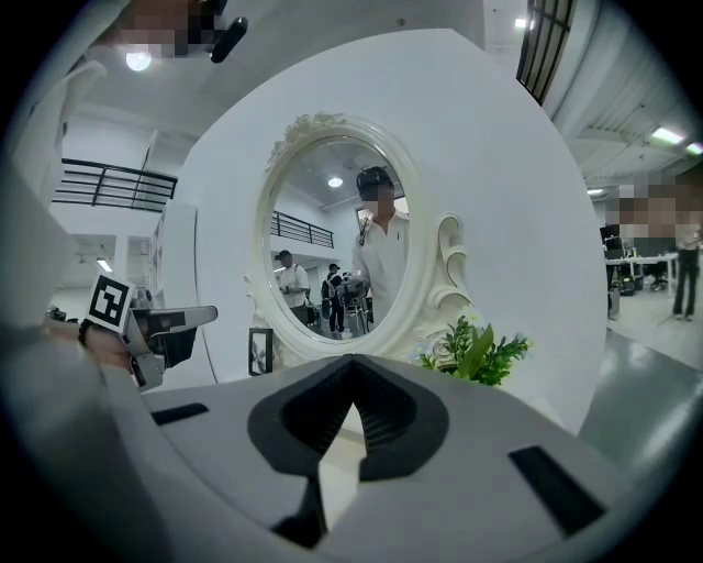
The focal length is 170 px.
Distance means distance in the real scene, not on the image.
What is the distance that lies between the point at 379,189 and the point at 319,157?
0.258 meters

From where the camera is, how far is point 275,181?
520 millimetres

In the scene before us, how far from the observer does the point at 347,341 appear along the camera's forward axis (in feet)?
1.201

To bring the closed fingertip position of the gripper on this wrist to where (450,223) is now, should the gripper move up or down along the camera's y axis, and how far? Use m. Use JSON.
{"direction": "up", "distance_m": 0.147}

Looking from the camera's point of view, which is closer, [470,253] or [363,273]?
[470,253]

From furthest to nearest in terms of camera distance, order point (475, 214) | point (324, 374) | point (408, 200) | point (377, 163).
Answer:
point (377, 163)
point (408, 200)
point (475, 214)
point (324, 374)

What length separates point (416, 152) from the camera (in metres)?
0.294

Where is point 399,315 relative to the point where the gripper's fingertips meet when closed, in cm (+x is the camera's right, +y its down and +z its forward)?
(9.3, 1.9, 19.2)

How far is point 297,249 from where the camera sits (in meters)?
0.503

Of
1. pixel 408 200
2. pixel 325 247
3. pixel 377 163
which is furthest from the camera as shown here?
pixel 325 247

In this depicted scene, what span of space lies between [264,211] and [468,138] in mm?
642

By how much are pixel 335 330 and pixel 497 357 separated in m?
0.344

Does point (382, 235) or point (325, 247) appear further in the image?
point (325, 247)

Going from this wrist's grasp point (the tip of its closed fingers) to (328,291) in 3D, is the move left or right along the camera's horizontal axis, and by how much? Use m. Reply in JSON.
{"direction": "left", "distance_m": 0.057}

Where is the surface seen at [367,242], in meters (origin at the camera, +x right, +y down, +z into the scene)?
(0.034, -0.080, 0.385)

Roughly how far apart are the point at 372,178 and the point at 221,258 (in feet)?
2.711

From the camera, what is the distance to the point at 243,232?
0.589 metres

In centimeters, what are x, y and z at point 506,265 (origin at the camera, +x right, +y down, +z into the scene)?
(27.3, -1.9, 23.2)

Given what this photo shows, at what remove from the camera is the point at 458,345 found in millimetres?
179

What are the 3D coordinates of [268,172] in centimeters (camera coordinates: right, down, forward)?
(-29.9, -37.0, 49.6)

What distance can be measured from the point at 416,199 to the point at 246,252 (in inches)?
23.74

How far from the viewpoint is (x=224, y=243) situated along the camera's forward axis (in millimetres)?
703

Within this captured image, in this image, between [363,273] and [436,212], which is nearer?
[436,212]

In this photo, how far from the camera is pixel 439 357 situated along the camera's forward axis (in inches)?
7.53

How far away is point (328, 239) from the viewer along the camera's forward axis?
44.8 cm

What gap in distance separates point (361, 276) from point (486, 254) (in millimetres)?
262

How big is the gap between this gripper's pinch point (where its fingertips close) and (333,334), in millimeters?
324
